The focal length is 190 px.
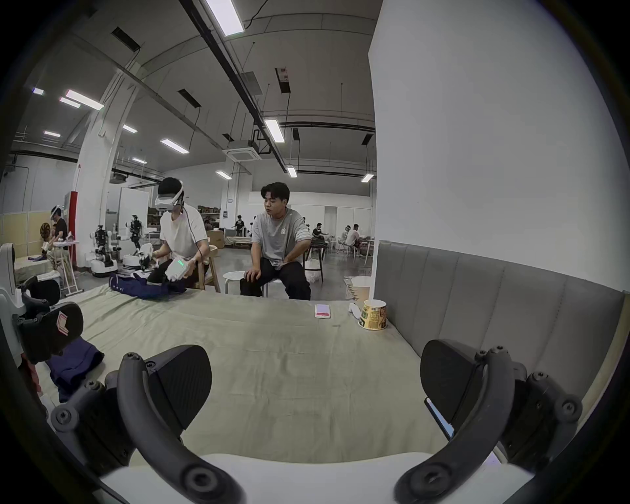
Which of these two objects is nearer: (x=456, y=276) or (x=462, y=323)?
(x=462, y=323)

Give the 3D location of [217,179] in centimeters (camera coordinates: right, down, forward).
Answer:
(-468.7, -346.9, 771.4)

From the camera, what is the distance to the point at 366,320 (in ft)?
2.49

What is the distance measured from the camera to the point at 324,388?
1.361 ft

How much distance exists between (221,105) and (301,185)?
15.483ft

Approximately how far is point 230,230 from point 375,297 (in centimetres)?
808.7

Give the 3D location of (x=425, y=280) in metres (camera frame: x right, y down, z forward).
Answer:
(0.375, 0.093, 0.562)

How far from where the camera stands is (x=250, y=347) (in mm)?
565

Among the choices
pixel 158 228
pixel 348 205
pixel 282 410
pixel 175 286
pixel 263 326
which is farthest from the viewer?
pixel 348 205

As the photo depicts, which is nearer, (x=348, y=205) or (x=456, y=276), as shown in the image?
(x=456, y=276)

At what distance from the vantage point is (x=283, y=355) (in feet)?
1.81

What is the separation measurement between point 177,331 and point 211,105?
23.197ft

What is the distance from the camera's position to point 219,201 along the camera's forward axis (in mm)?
7765

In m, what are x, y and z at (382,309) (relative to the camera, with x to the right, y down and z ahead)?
(0.287, 0.243, 0.747)

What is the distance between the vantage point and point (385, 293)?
0.90 metres

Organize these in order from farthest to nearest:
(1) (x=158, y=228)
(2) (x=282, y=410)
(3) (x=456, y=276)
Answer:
(1) (x=158, y=228) > (3) (x=456, y=276) > (2) (x=282, y=410)

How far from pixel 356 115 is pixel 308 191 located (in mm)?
4032

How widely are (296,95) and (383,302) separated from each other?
20.169ft

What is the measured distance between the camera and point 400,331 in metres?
0.70

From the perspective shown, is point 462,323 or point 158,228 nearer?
point 462,323

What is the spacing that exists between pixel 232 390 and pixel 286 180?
8.45 m

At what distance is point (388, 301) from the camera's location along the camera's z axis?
2.802ft

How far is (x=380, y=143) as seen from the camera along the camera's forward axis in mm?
1302
